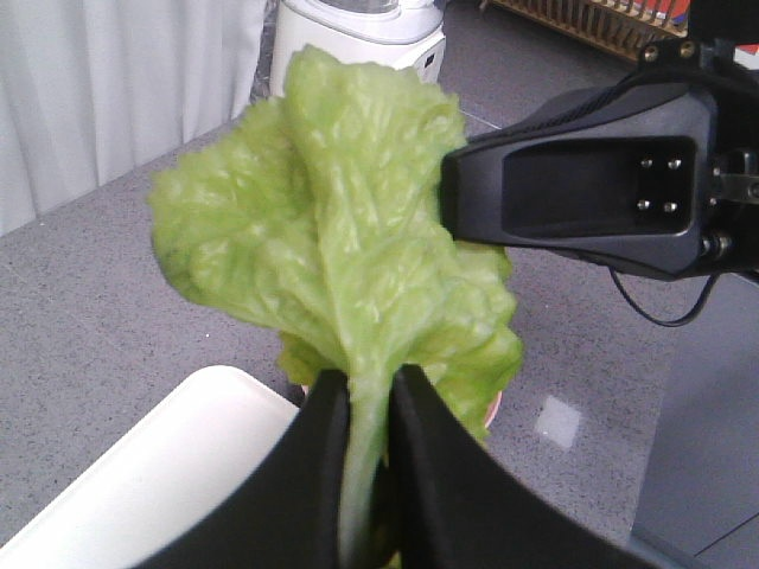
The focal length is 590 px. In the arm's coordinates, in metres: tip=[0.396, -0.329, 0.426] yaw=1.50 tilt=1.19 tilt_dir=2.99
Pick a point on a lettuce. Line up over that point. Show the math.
Lettuce: pixel (344, 225)
Spot straight below the gripper: (365, 405)
Offset right in the picture ~ -0.010 m
Offset up in the picture ~ 0.027 m
Picture right, in the arm's axes = (cos(yaw), sin(yaw)) = (cos(1.50), sin(1.50)) = (0.071, 0.997)
Picture up, in the arm's axes = (-sin(yaw), cos(yaw)) = (-0.997, 0.071)
Move = offset right * picture right + offset up * picture up = -0.010 * (0.071, 0.997) + 0.027 * (-0.997, 0.071) = (-0.028, -0.008) m
New position = tip + move = (0.396, -0.329) + (-0.028, -0.008) = (0.368, -0.337) m
Distance to move = sqrt((-0.028)**2 + (-0.008)**2) = 0.029 m
Lined up before moving (within 0.02 m)? 0.029 >= 0.02, so no
